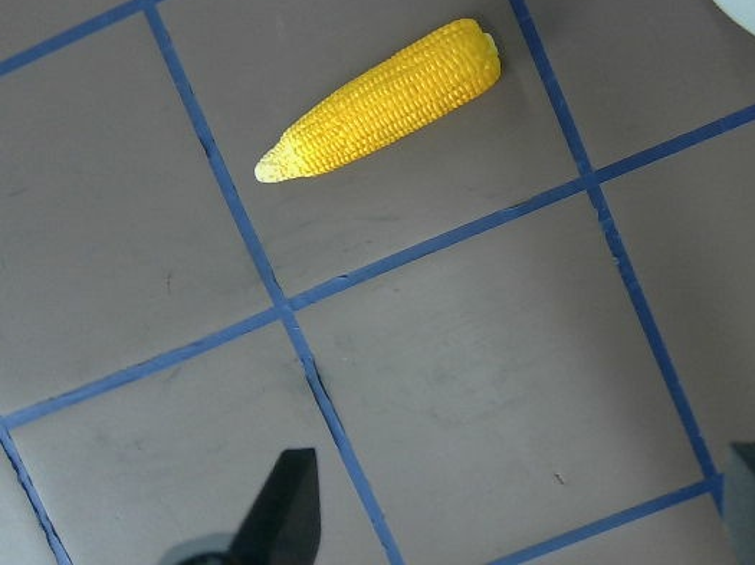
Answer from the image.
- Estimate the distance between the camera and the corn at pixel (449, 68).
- Roughly 16.6 inches.
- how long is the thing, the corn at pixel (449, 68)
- 7.4 inches.
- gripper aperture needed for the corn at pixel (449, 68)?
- My estimate is 1.9 inches.
